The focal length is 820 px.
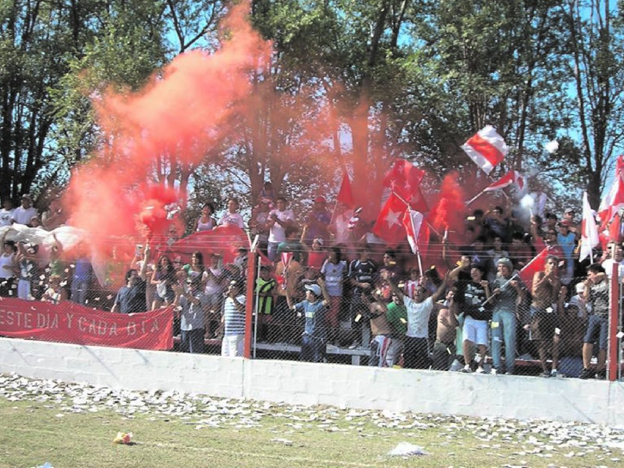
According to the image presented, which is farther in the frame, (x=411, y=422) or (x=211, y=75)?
(x=211, y=75)

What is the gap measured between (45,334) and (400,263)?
220 inches

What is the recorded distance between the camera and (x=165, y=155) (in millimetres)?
16975

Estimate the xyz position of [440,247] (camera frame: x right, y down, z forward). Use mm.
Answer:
(1984, 212, 12578)

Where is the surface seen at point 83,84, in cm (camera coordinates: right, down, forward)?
(-481, -314, 1727)

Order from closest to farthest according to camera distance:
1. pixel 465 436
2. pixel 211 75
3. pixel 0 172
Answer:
pixel 465 436 < pixel 211 75 < pixel 0 172

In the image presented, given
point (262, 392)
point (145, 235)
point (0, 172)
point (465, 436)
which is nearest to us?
point (465, 436)

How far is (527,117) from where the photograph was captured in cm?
1867

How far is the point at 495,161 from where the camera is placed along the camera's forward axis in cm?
1385

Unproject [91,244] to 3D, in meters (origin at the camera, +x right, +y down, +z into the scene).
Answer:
(-3.60, 0.18, 13.42)

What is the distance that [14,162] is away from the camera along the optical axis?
22012 millimetres

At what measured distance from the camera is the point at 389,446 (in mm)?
8441

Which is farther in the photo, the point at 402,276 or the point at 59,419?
the point at 402,276

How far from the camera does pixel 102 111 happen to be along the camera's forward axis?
17.0m

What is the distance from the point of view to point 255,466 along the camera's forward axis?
735 centimetres

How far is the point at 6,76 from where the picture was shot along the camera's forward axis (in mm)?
20034

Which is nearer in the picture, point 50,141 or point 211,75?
point 211,75

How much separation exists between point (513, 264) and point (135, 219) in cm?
731

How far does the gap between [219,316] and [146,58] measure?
738cm

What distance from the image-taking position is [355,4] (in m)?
18.3

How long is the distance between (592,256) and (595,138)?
25.5 ft

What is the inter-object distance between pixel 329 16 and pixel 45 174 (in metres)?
9.50

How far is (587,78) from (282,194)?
7.44 meters
